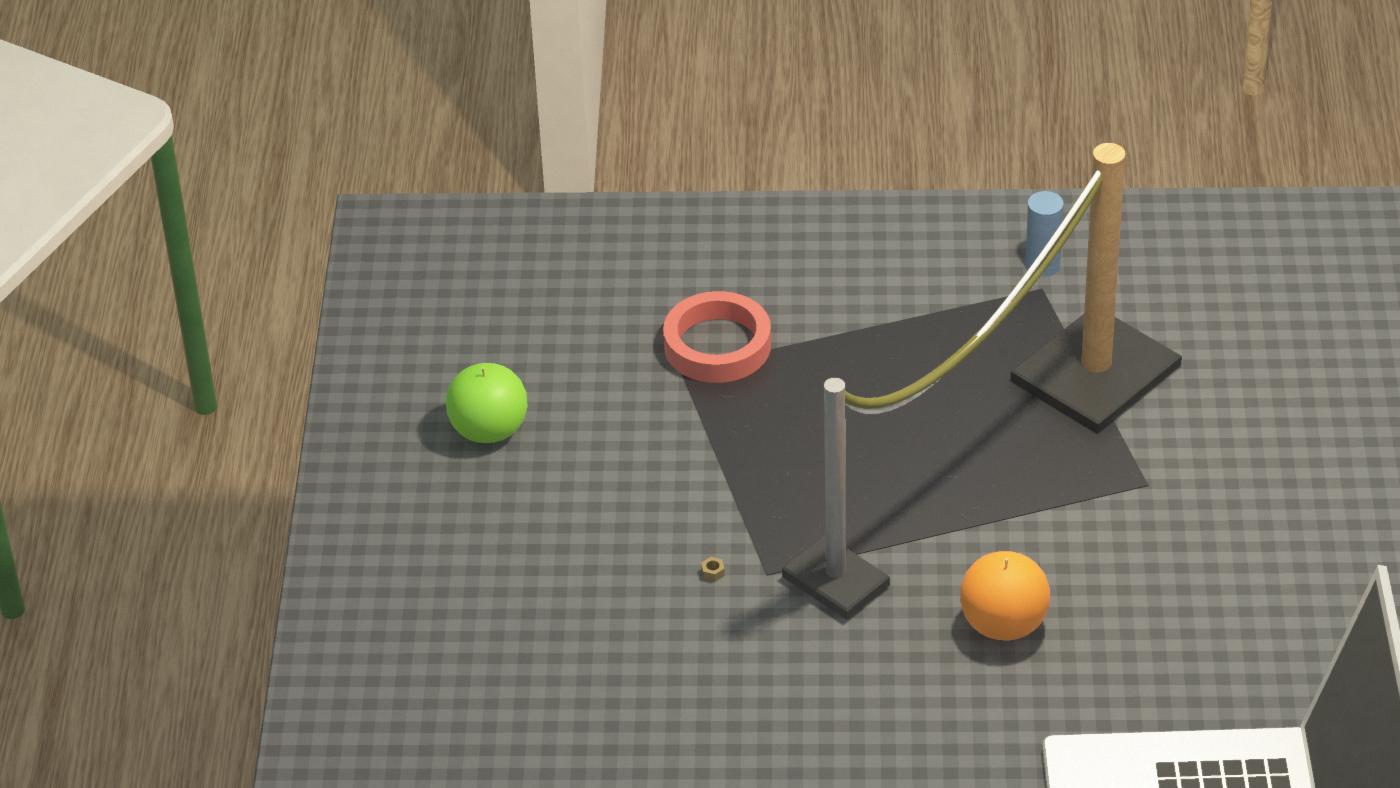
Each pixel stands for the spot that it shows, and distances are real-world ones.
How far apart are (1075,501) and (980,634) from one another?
18.7 cm

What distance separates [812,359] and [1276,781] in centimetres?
66.3

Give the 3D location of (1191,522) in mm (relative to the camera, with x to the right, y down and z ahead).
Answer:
(447, 117, 3381)

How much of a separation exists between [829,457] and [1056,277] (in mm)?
499

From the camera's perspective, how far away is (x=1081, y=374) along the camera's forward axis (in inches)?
137.84

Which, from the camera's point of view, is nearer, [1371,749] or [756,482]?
[1371,749]

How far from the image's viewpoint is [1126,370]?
3.503m

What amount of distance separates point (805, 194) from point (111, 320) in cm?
122.7

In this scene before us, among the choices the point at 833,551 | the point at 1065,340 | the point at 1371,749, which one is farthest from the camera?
the point at 1065,340

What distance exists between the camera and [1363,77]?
4.881 metres

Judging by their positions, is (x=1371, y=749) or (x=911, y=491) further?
(x=911, y=491)

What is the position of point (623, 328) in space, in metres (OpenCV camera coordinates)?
(-0.074, -0.063, 3.590)

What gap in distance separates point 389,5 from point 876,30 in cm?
66.4

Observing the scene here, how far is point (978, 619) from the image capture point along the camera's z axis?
324.9 centimetres

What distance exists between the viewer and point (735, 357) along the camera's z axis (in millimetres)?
3519

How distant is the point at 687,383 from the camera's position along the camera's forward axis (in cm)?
353.0

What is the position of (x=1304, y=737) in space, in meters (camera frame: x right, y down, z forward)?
(0.516, 0.293, 3.172)

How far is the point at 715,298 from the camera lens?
11.744 ft

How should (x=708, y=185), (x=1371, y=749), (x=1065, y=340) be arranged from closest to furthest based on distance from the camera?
(x=1371, y=749), (x=1065, y=340), (x=708, y=185)

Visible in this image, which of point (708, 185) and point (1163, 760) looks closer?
point (1163, 760)

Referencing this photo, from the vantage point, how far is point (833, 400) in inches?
124.73

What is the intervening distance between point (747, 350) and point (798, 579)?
292 mm

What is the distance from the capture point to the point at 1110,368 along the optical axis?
3506mm
